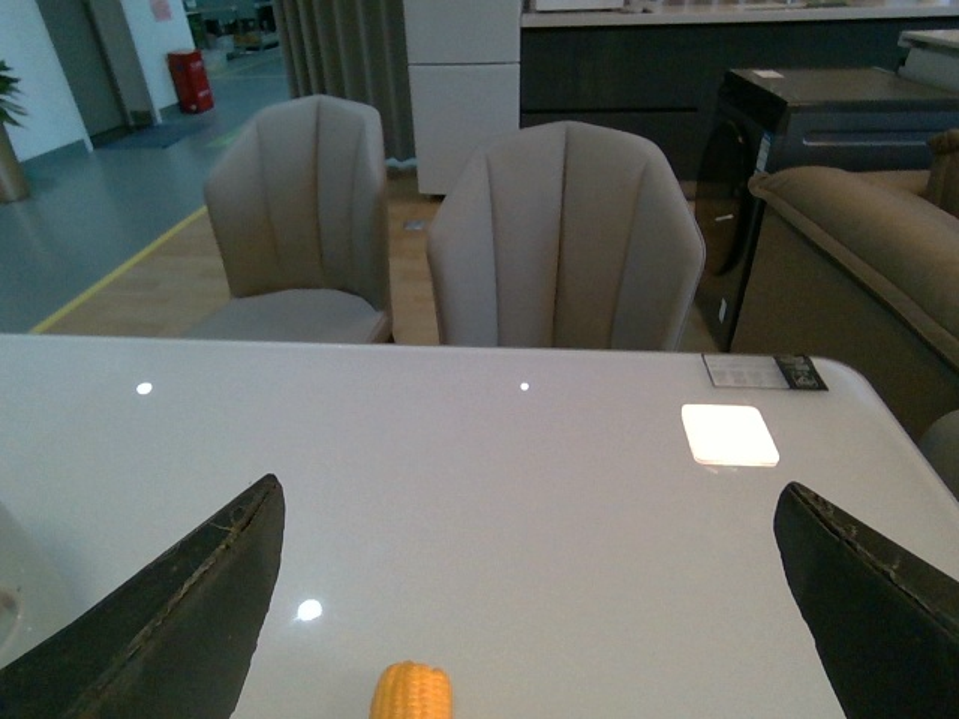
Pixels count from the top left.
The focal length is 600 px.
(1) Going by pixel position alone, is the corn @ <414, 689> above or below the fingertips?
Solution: Below.
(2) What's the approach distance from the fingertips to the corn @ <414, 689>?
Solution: 142 millimeters.
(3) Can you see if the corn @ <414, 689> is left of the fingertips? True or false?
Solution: True.
